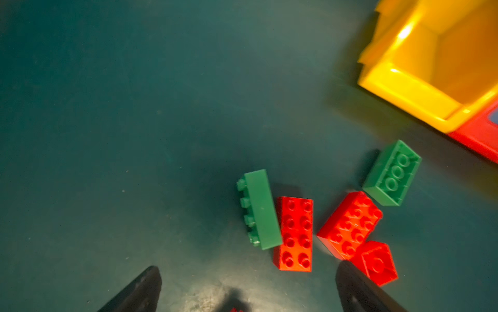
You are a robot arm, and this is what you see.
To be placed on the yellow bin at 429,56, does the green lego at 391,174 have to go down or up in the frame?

up

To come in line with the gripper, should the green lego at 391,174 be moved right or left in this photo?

left

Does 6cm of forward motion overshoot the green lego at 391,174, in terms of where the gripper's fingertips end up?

nope

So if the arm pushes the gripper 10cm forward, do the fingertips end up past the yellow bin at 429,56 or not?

nope

